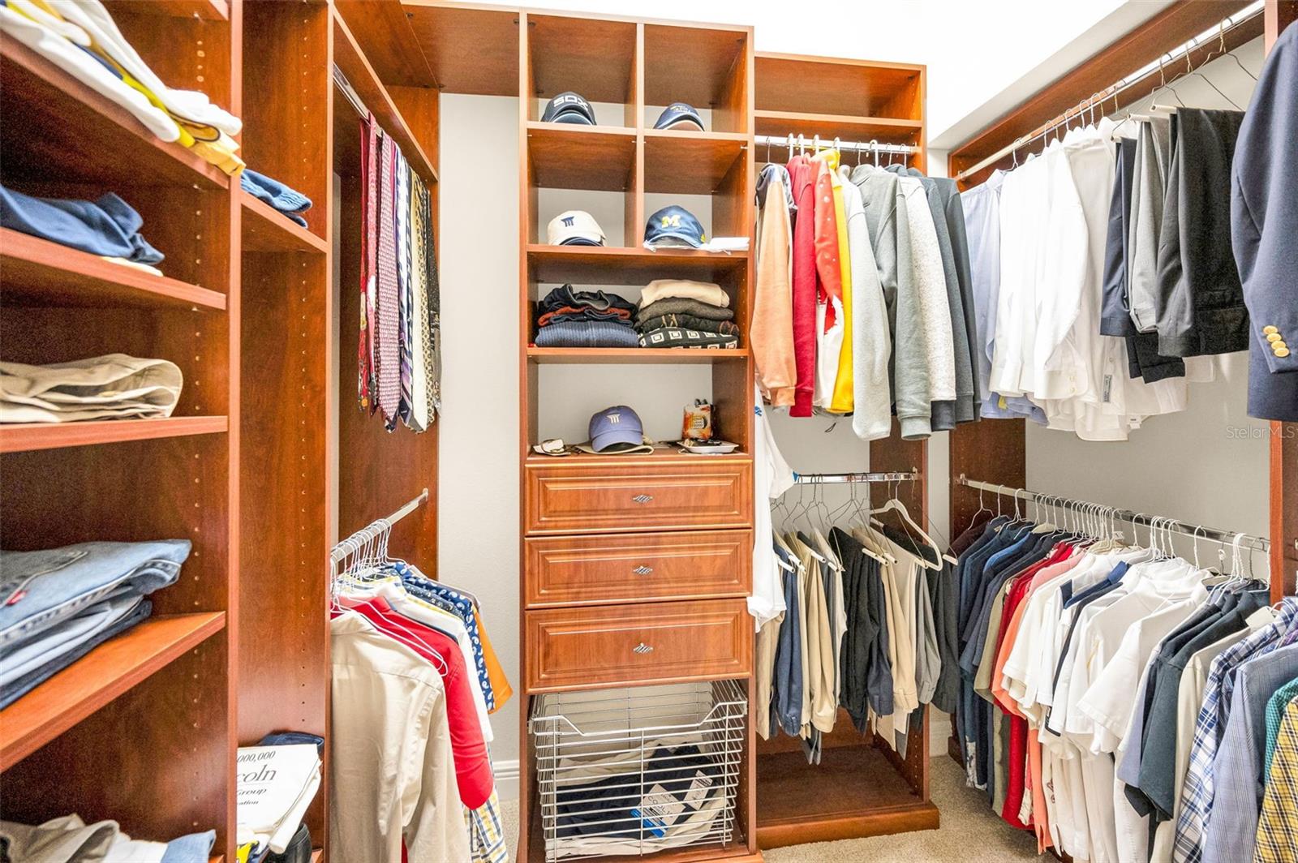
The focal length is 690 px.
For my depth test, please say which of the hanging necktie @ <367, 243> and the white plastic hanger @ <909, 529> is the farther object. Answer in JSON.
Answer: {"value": "white plastic hanger"}
